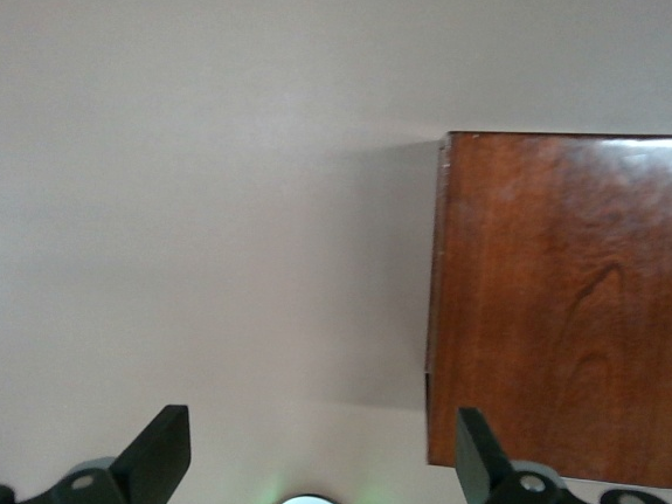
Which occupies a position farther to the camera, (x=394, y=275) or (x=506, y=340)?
(x=394, y=275)

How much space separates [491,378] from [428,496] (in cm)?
38.4

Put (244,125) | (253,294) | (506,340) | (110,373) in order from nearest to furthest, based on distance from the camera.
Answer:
(506,340)
(244,125)
(253,294)
(110,373)

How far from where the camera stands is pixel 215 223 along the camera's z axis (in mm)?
693

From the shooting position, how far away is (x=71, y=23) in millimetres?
672

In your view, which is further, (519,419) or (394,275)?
(394,275)

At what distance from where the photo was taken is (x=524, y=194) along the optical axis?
0.405 meters

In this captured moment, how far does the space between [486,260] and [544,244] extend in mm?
53

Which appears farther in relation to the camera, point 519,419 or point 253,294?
point 253,294

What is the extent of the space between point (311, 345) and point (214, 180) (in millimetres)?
289

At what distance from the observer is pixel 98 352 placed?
77.6 centimetres

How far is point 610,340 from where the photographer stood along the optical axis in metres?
0.415

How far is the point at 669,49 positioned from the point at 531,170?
32.3 cm

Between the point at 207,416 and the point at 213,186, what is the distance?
385 mm

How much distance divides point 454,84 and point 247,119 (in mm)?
290

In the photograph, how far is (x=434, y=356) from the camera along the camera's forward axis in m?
0.453

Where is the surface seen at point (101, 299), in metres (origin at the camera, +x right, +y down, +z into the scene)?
(-0.387, 0.079, 0.755)

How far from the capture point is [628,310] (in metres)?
0.407

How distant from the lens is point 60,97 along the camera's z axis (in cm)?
69.8

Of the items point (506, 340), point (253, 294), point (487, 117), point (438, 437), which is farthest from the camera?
point (253, 294)

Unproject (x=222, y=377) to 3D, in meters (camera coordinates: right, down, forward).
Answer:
(-0.185, 0.205, 0.743)

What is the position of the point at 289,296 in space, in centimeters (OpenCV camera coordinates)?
(-7.1, 6.8, 69.4)

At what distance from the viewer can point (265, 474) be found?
76.5cm
